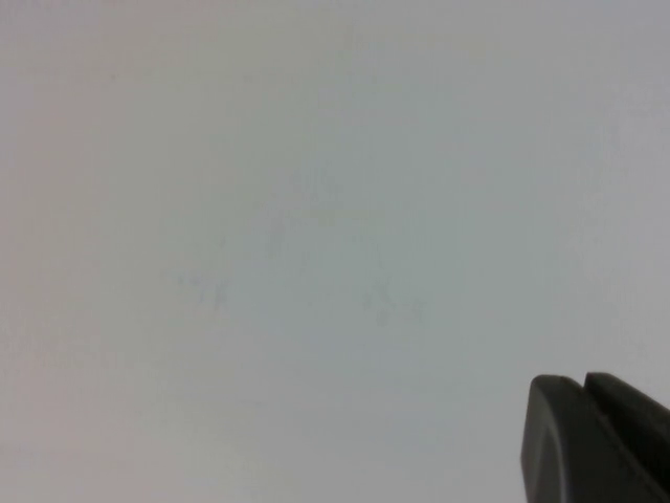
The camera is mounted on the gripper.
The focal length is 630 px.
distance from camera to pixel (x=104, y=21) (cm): 64.3
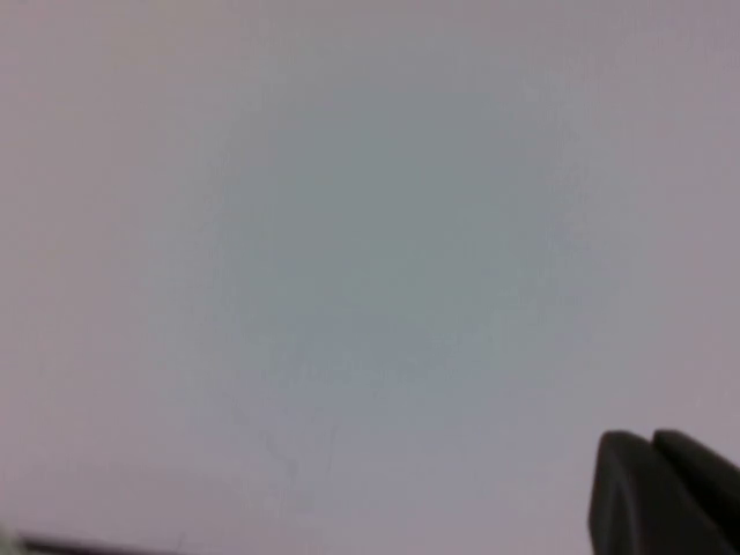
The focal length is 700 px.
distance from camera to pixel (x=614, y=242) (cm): 39.6
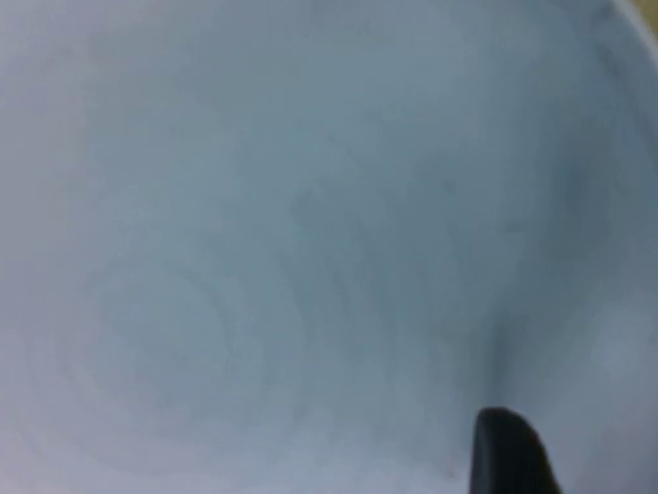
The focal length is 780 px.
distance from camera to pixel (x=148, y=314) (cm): 14.9
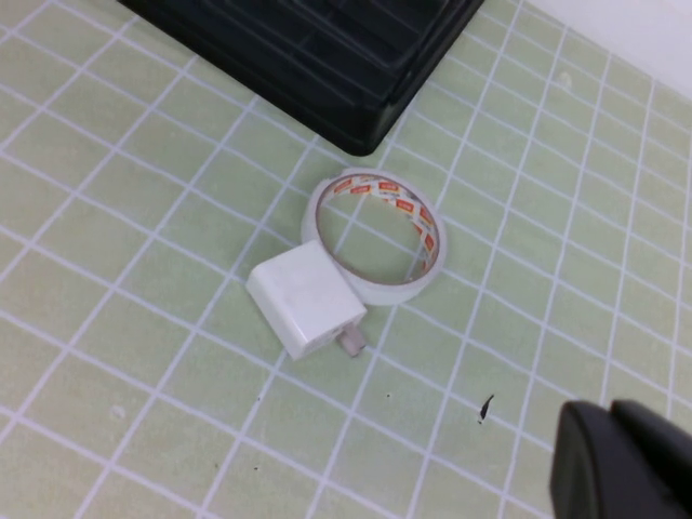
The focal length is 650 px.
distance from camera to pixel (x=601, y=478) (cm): 9.0
